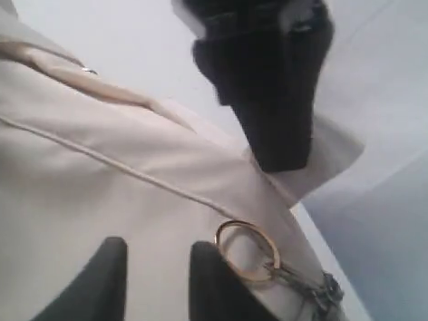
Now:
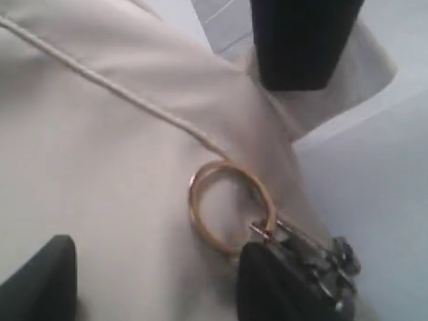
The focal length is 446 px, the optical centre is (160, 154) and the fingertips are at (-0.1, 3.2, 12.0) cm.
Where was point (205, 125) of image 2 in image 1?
[221, 201]
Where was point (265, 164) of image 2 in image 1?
[268, 225]
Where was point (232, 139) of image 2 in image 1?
[242, 209]
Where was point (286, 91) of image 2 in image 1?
[278, 172]
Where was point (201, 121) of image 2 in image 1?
[218, 198]
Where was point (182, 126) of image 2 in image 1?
[205, 202]
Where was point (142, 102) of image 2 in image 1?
[176, 189]
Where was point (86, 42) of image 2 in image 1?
[136, 154]
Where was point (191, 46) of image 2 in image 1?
[210, 146]
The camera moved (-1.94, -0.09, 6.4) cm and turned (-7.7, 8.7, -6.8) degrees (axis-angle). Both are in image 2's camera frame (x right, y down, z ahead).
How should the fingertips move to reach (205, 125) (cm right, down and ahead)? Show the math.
Same point in image 1: (221, 201)
Lens distortion: small
With the camera's turn undone = (221, 201) rotated by (7.7, -8.7, 6.8) degrees = (150, 144)
Disparity in x = 150 − 205 = -55 px
Pixels from centre = 150 − 160 = -10 px
Depth = (focal length × move right − pixels from centre × move ahead) / disparity = (446 × (-1.94) − (-10) × 6.4) / (-55) = (-865.24 − (-64)) / (-55) = -801.24 / (-55) = 14.6 cm
Right of the camera = (x − centre x) × depth / focal length = (205 − 160) × 14.6 / 446 = 1.5 cm
Down from the camera = (y − centre y) × depth / focal length = (125 − 154) × 14.6 / 446 = -0.9 cm
Offset = (right, down, depth) − fingertips = (1.5, -0.9, 14.6) − (-0.1, 3.2, 12.0) = (1.6, -4.1, 2.6) cm
Between the fingers? no
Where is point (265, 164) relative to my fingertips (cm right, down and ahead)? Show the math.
Same point in image 1: (268, 225)
Lens distortion: small
With the camera's turn undone = (268, 225) rotated by (7.7, -8.7, 6.8) degrees = (192, 171)
Disparity in x = 192 − 265 = -73 px
Pixels from centre = 192 − 160 = 32 px
Depth = (focal length × move right − pixels from centre × move ahead) / disparity = (446 × (-1.94) − 32 × 6.4) / (-73) = (-865.24 − 204.8) / (-73) = -1070.04 / (-73) = 14.7 cm
Right of the camera = (x − centre x) × depth / focal length = (265 − 160) × 14.7 / 446 = 3.5 cm
Down from the camera = (y − centre y) × depth / focal length = (164 − 154) × 14.7 / 446 = 0.3 cm
Offset = (right, down, depth) − fingertips = (3.5, 0.3, 14.7) − (-0.1, 3.2, 12.0) = (3.6, -2.9, 2.7) cm
Between the fingers? no
